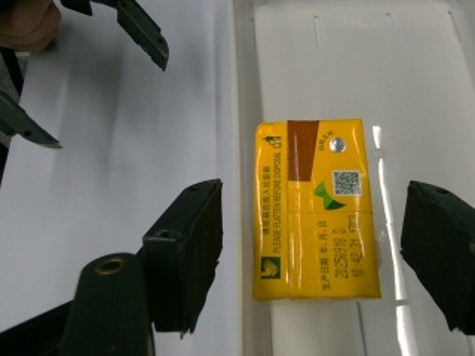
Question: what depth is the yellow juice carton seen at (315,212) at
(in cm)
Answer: 10.9 cm

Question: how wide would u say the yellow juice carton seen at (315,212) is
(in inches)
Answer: 1.6 in

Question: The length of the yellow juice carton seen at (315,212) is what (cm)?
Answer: 6.3 cm

